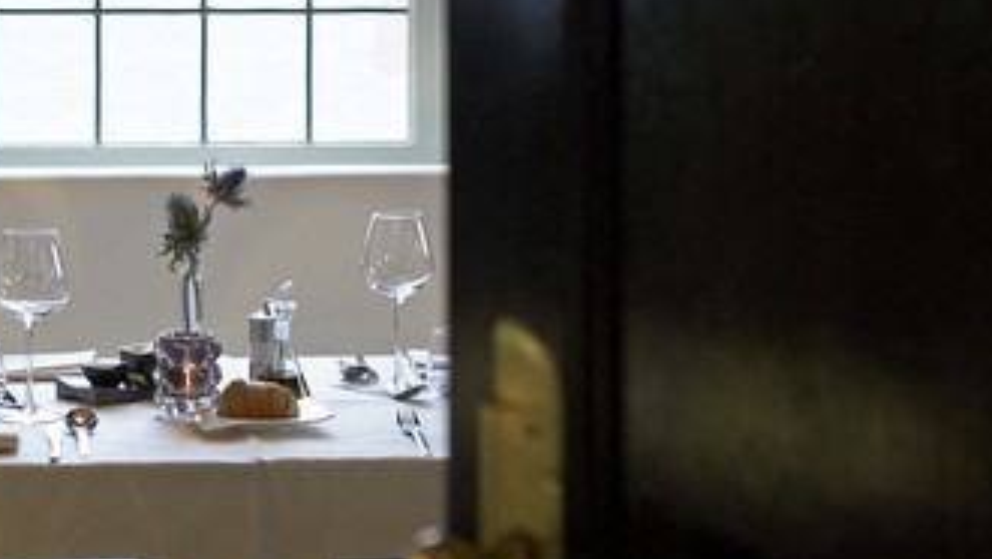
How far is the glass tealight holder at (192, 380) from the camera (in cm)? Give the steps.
Edge pixels: (186, 331), (186, 419)
Actual size ~ 12.2 cm
Size in pixels = 419 - 331 = 88 px
Focal length ~ 2480 px
Depth = focal length * actual size / size in pixels = 2480 * 12.2 / 88 = 343.8 cm
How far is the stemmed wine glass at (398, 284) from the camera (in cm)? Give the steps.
Edge pixels: (397, 212), (397, 394)
Actual size ~ 26.4 cm
Size in pixels = 394 - 212 = 182 px
Depth = focal length * actual size / size in pixels = 2480 * 26.4 / 182 = 359.7 cm
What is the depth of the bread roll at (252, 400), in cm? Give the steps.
Edge pixels: (217, 401), (297, 403)
Actual size ~ 10.8 cm
Size in pixels = sqrt((297 - 217)**2 + (403 - 401)**2) = 80 px
Depth = focal length * actual size / size in pixels = 2480 * 10.8 / 80 = 334.8 cm
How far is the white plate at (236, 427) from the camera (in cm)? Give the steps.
Edge pixels: (192, 429), (333, 410)
Actual size ~ 18.9 cm
Size in pixels = sqrt((333 - 192)**2 + (429 - 410)**2) = 142 px
Depth = focal length * actual size / size in pixels = 2480 * 18.9 / 142 = 330.1 cm
